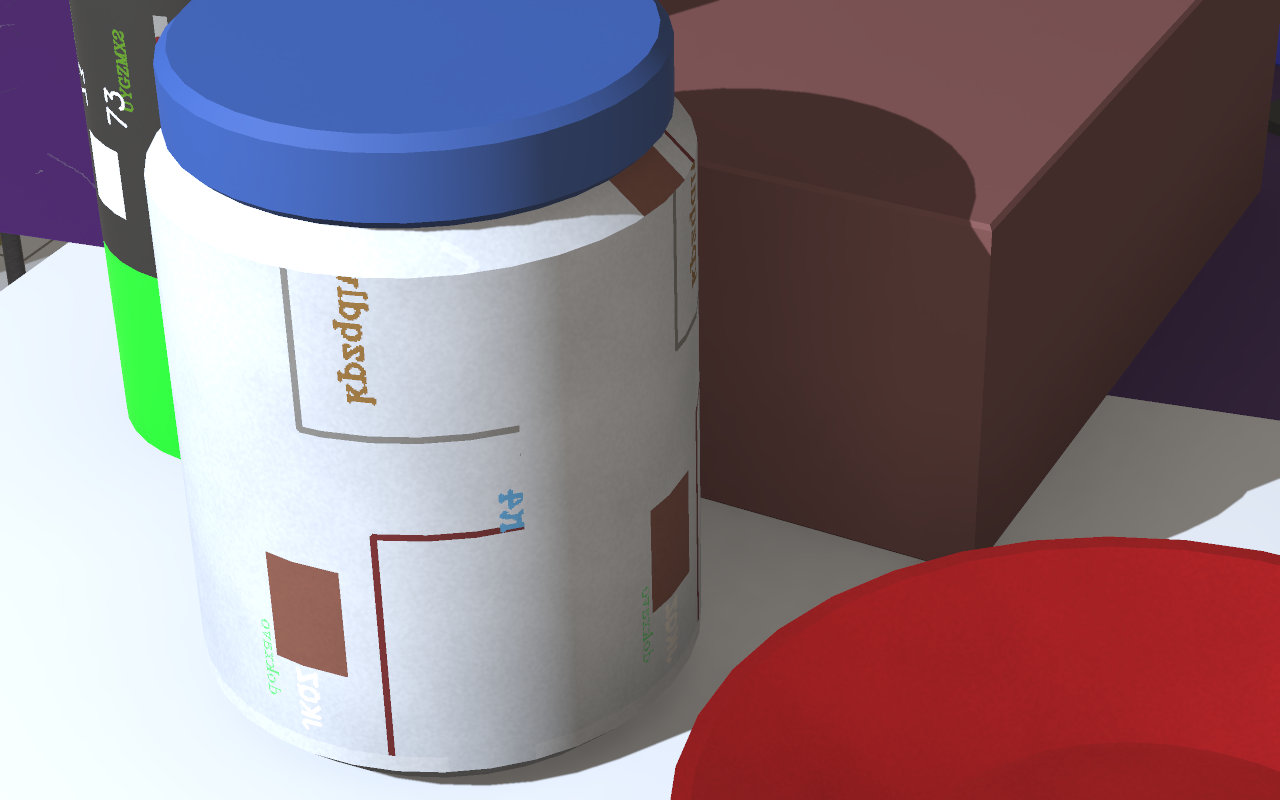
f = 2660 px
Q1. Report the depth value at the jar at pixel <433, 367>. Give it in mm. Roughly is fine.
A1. approx. 385 mm

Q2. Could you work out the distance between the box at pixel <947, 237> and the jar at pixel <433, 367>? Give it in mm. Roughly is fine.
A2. approx. 103 mm

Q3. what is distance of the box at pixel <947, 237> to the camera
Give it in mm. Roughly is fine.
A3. approx. 444 mm

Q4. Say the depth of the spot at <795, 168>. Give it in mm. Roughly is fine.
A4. approx. 459 mm

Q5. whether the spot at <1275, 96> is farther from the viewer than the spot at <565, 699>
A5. yes

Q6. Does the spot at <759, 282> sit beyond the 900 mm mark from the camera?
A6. no

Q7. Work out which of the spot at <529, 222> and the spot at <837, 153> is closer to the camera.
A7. the spot at <529, 222>

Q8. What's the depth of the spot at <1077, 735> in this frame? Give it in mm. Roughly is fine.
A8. approx. 430 mm

